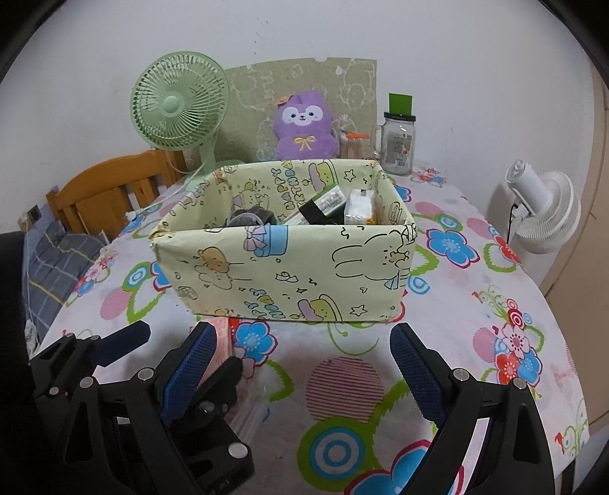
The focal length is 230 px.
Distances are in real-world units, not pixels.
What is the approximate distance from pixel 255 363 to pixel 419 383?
0.447ft

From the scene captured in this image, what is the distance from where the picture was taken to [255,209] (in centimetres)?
23.6

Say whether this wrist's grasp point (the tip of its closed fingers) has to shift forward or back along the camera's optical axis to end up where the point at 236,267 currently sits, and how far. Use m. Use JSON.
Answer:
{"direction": "forward", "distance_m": 0.027}

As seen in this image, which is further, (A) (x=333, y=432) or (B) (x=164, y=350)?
(B) (x=164, y=350)

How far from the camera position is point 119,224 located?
731mm

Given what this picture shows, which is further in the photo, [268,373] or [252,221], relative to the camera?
[252,221]

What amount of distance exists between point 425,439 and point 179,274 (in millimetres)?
227

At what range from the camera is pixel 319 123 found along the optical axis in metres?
0.451

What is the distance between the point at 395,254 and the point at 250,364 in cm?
13.9

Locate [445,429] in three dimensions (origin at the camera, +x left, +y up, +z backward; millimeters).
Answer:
(-40, -47, -43)

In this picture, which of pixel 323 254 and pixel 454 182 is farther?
pixel 454 182

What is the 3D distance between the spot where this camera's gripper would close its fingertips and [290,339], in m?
0.071

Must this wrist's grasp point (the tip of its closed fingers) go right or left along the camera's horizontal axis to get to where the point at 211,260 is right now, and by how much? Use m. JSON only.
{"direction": "left", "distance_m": 0.064}

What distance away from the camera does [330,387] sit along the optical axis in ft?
0.516

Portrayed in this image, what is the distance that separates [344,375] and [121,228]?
99.4 cm

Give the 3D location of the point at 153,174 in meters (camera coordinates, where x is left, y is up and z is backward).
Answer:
(0.470, 0.272, -0.598)

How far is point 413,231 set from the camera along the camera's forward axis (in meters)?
0.134

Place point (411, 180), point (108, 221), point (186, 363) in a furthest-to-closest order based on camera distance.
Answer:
point (108, 221)
point (411, 180)
point (186, 363)

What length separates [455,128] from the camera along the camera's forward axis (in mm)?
482

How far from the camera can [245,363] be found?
0.578 ft

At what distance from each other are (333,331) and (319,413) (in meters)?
0.074

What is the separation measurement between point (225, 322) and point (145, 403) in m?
0.152

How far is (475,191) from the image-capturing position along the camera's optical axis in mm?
591

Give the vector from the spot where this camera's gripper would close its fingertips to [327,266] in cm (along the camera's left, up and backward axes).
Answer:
(-1.5, 3.3, -2.2)

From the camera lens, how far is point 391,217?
0.558 feet

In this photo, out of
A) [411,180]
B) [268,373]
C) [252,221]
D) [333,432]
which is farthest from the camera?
[411,180]

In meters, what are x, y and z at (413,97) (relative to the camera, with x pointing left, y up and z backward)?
(-0.291, 0.428, -0.454)
